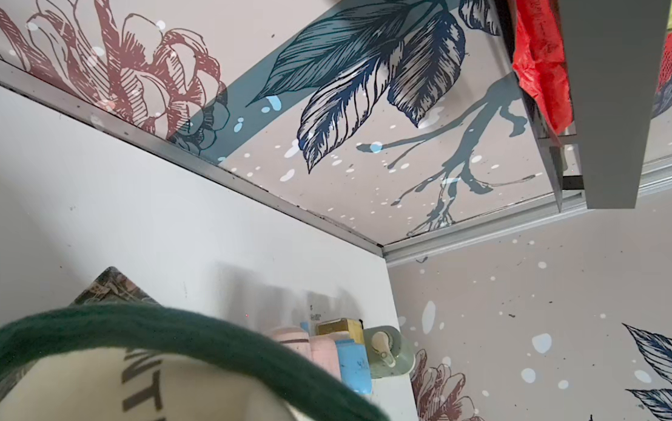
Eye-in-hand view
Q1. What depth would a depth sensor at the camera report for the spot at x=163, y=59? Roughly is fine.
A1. roughly 14 in

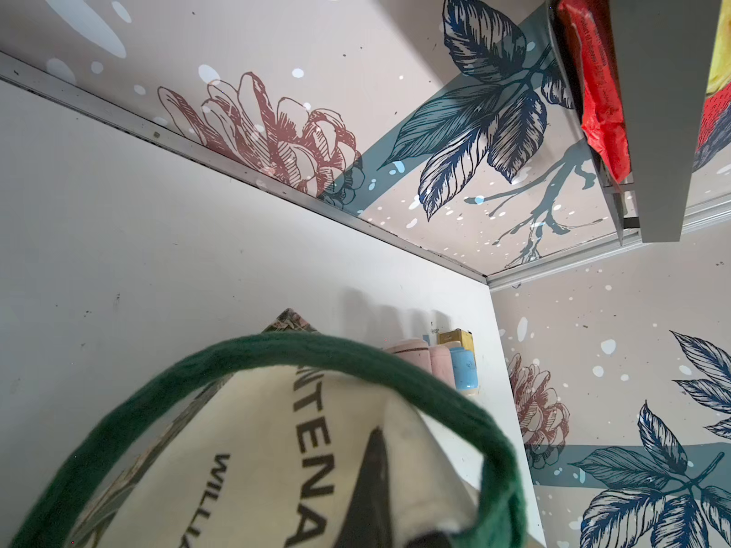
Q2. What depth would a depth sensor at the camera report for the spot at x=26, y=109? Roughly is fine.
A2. roughly 10 in

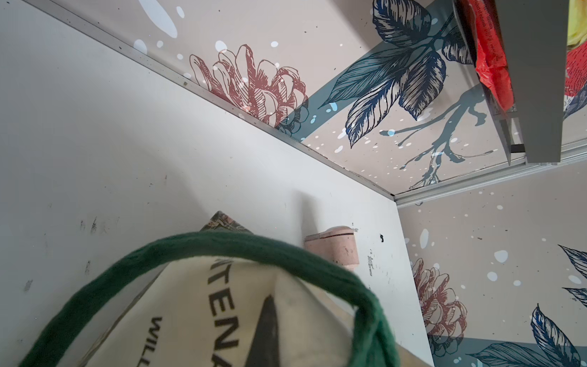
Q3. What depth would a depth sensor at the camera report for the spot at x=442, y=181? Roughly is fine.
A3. roughly 34 in

